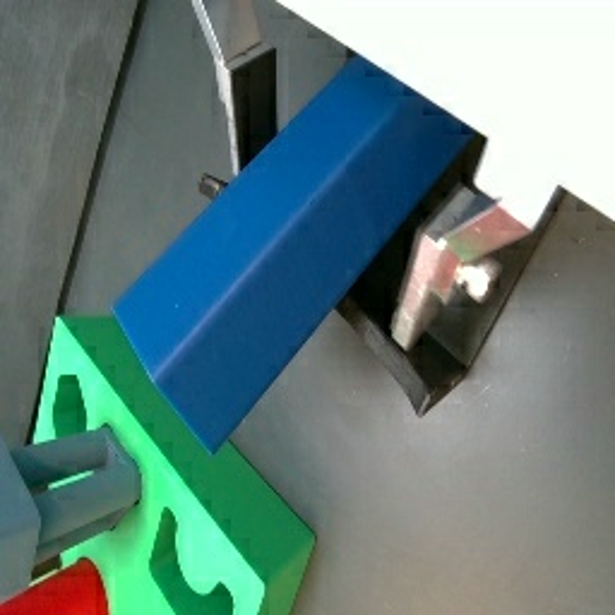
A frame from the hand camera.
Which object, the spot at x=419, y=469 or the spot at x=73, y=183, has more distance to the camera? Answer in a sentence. Checking the spot at x=419, y=469 against the spot at x=73, y=183, the farther from the camera turns out to be the spot at x=73, y=183.
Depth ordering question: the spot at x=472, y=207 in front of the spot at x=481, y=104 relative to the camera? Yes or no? no
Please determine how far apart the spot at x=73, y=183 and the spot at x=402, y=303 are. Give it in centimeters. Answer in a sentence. The straight-line distance between the spot at x=73, y=183 and the spot at x=402, y=303 is 33.3 cm.
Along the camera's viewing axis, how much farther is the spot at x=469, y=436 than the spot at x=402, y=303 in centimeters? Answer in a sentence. The depth of the spot at x=469, y=436 exceeds that of the spot at x=402, y=303 by 4.6 cm.
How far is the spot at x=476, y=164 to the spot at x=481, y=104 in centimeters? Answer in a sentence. The Euclidean distance from the spot at x=476, y=164 to the spot at x=481, y=104 measures 11.4 cm.
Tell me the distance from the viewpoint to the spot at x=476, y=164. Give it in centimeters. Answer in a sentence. From the lens, the spot at x=476, y=164 is about 17.0 cm away.
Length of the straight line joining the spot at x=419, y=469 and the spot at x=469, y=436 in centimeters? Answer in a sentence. In the real scene, the spot at x=419, y=469 and the spot at x=469, y=436 are separated by 2.9 cm, point to point.
